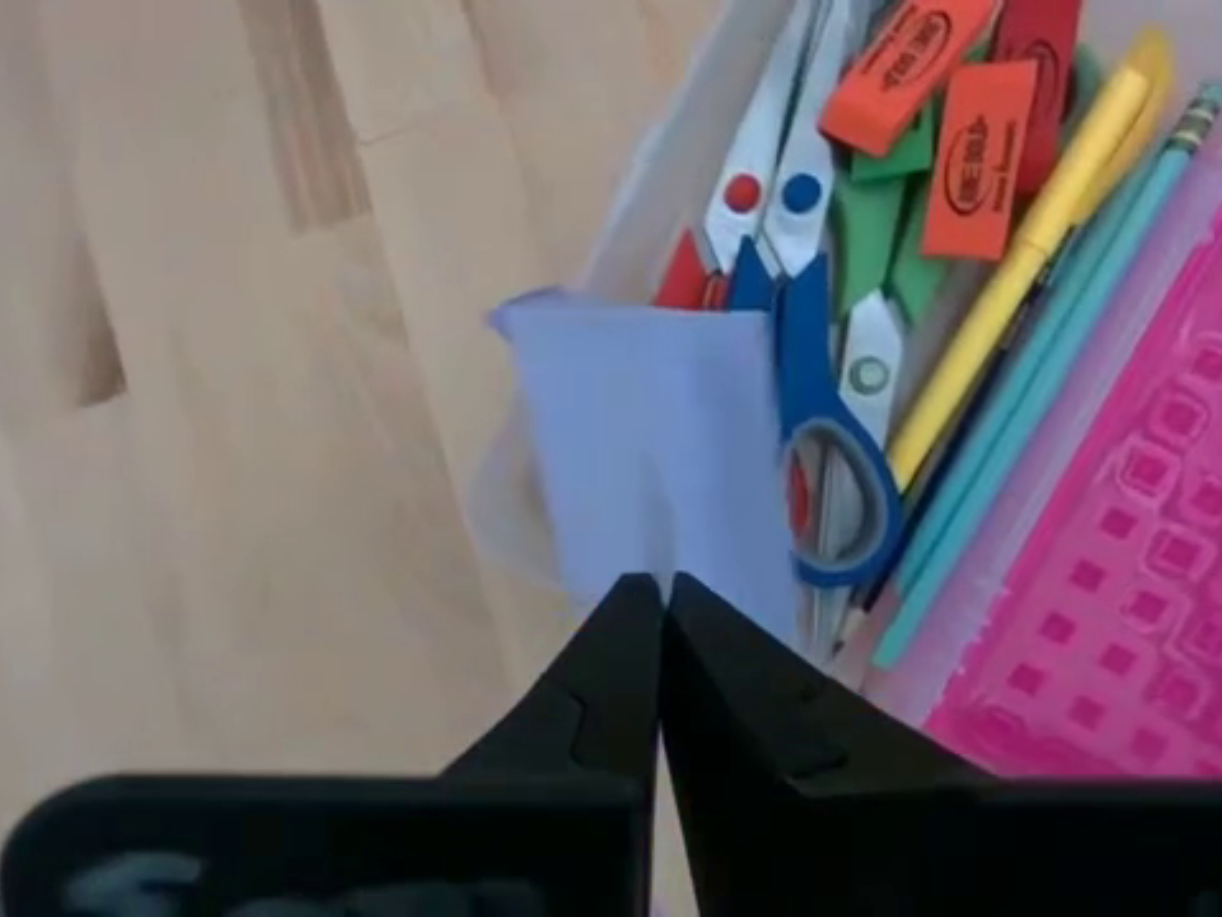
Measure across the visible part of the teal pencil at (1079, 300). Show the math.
Real size ~ 16.9 cm
Opposite edges: (875, 649), (1206, 84)
Apparent size = sqrt((1206 - 875)**2 + (649 - 84)**2) = 655 px
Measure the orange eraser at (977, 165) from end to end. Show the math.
Real size ~ 4.8 cm
Opposite edges: (961, 256), (995, 65)
Apparent size = sqrt((995 - 961)**2 + (256 - 65)**2) = 194 px
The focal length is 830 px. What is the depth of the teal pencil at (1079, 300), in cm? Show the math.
Depth = focal length * real size / apparent size = 830 * 16.9 / 655 = 21.4 cm
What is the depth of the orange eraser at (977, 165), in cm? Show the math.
Depth = focal length * real size / apparent size = 830 * 4.8 / 194 = 20.5 cm
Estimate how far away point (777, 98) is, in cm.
23.0
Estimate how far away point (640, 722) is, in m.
0.066
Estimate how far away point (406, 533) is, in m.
0.257
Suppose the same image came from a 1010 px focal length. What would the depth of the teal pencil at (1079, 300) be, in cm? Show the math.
Depth = focal length * real size / apparent size = 1010 * 16.9 / 655 = 26.1 cm
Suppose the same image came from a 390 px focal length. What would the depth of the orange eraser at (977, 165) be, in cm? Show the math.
Depth = focal length * real size / apparent size = 390 * 4.8 / 194 = 9.6 cm
